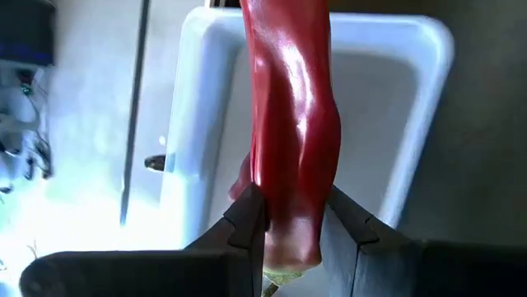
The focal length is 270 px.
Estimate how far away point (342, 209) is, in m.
0.080
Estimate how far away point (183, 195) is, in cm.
28.1
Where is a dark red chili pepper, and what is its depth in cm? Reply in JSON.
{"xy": [290, 166], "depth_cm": 9.0}
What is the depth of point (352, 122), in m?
0.217
